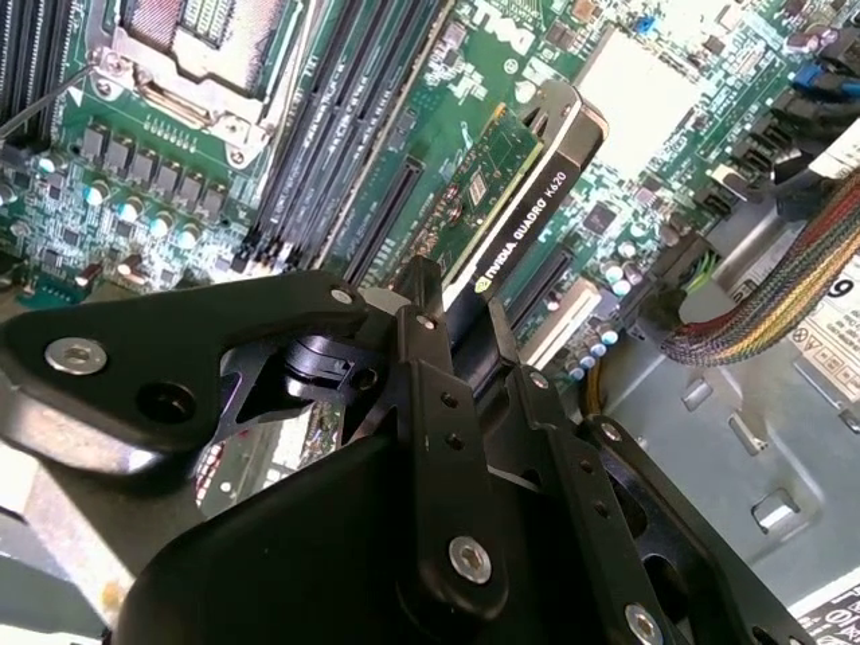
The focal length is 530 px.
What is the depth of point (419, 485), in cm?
7.0
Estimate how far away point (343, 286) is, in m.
0.113
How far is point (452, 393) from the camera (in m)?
0.094
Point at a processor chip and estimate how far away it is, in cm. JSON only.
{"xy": [642, 97], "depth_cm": 20.9}
